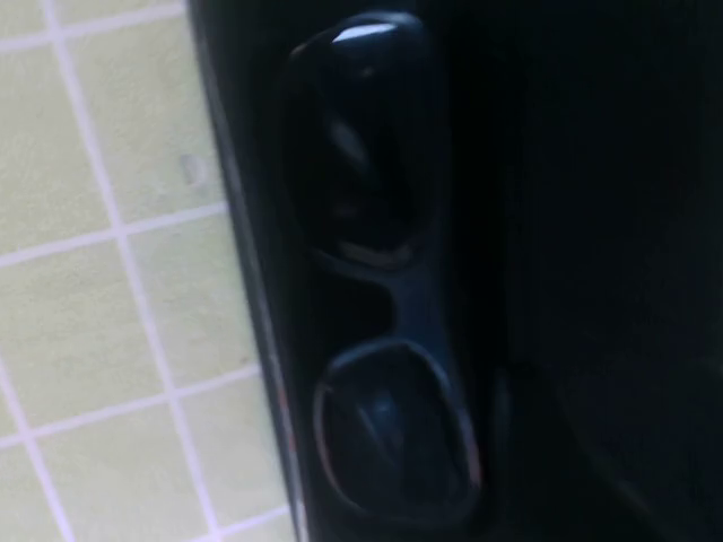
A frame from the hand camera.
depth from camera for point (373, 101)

I'd estimate 15.4cm.

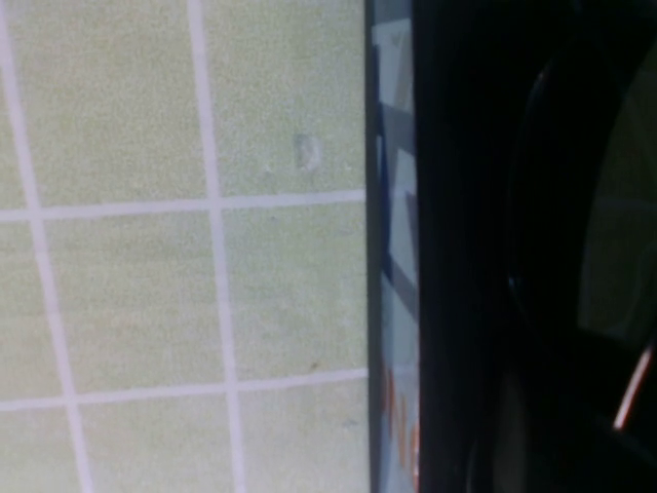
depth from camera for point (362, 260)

I'd estimate 15.0cm.

